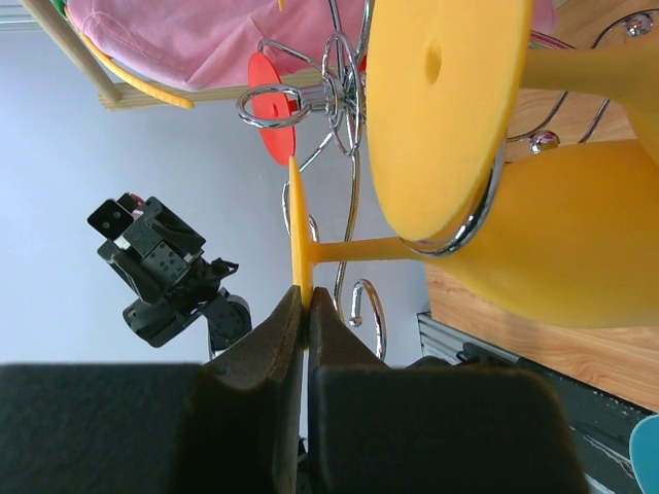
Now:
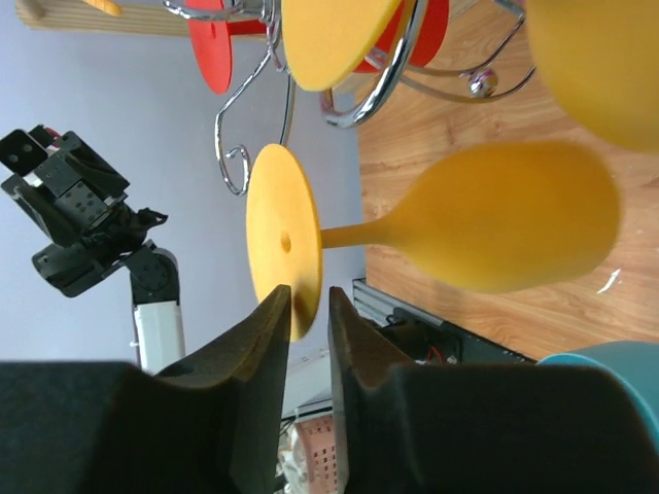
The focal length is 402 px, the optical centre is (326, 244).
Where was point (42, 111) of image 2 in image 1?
[121, 180]
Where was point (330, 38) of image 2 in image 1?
[413, 186]
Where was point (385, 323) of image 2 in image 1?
[456, 360]
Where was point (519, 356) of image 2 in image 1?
[612, 398]
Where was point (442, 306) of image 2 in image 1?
[516, 341]
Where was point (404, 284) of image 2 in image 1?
[472, 318]
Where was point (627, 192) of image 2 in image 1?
out of view
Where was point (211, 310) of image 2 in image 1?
hidden
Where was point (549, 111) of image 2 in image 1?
[616, 137]
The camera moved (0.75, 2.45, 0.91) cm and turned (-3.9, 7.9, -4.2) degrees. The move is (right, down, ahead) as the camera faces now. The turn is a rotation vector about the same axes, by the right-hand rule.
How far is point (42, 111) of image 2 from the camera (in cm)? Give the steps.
In image 1: (121, 180)
Lens distortion: small
Without the rotation = (121, 180) rotated by (3.9, -7.9, 4.2) degrees = (48, 126)
Shift in y = 126 − 111 = 15 px
Pixels from centre = 126 − 244 = -118 px
Depth = (focal length × move down − pixels from centre × move ahead) / shift = (402 × 2.45 − (-118) × 0.91) / 15 = (984.9 − (-107.38)) / 15 = 1092.28 / 15 = 72.8 cm
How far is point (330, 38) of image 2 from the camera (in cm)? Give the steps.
In image 1: (413, 186)
Lens distortion: small
Without the rotation = (413, 186) rotated by (3.9, -7.9, 4.2) degrees = (362, 164)
Shift in y = 164 − 38 = 126 px
Pixels from centre = 164 − 244 = -80 px
Depth = (focal length × move down − pixels from centre × move ahead) / shift = (402 × 2.45 − (-80) × 0.91) / 126 = (984.9 − (-72.8)) / 126 = 1057.7 / 126 = 8.4 cm
